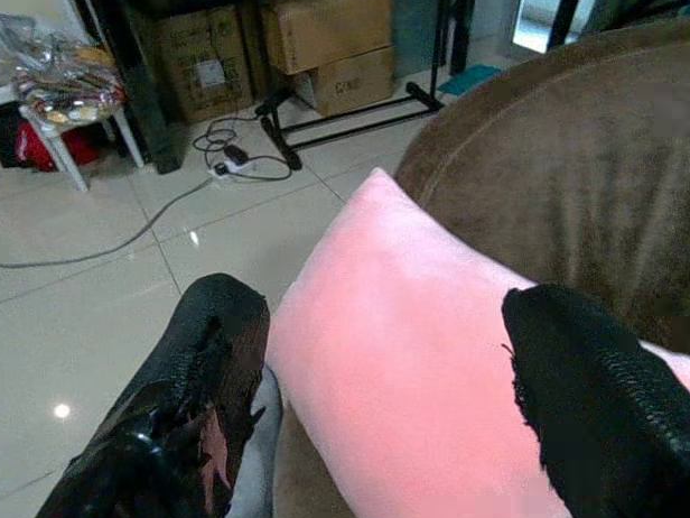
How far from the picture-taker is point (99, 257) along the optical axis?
52.41 inches

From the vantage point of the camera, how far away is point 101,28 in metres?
1.348

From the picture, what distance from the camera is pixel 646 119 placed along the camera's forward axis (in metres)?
0.470

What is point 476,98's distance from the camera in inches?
20.72

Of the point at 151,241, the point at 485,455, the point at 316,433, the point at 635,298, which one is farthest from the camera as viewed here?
the point at 151,241

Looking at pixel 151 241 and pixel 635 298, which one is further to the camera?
pixel 151 241

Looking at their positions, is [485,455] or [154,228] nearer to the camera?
[485,455]

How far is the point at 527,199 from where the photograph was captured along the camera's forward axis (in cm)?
51.3

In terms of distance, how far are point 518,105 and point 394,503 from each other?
0.415 metres

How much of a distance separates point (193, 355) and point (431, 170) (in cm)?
48.5

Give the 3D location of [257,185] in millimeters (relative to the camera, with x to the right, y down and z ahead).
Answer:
(-297, -248, 1536)

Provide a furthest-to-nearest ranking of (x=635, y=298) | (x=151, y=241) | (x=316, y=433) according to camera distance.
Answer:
1. (x=151, y=241)
2. (x=635, y=298)
3. (x=316, y=433)

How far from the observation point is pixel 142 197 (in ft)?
5.028

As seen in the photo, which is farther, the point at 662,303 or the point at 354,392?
the point at 662,303

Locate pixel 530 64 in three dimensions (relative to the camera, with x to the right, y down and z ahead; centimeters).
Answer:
(21.6, -22.7, 52.2)

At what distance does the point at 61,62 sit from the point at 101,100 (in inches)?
5.42

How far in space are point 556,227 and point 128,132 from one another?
149.3 centimetres

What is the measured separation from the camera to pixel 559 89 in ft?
1.597

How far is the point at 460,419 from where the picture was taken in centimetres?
33.5

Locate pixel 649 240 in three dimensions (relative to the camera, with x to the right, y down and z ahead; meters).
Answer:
(0.343, -0.021, 0.504)

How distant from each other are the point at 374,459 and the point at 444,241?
21.5cm

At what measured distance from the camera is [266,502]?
0.496 meters

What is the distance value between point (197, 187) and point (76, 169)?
0.401m
